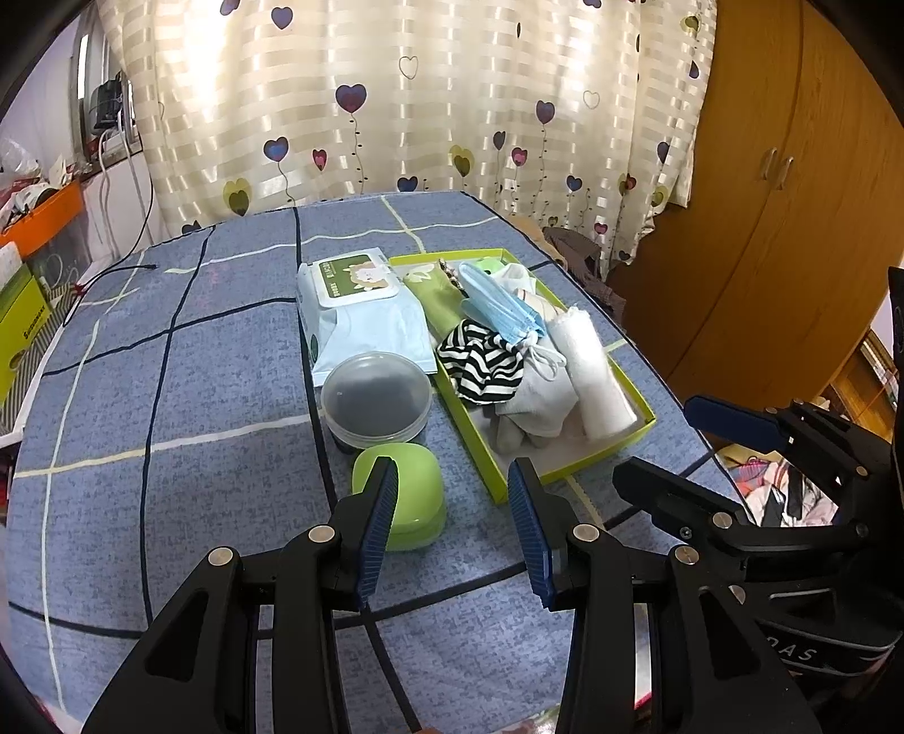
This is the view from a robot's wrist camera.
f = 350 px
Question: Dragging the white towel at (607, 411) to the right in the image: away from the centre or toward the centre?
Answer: away from the centre

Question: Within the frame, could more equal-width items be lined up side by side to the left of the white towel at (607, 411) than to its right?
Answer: yes

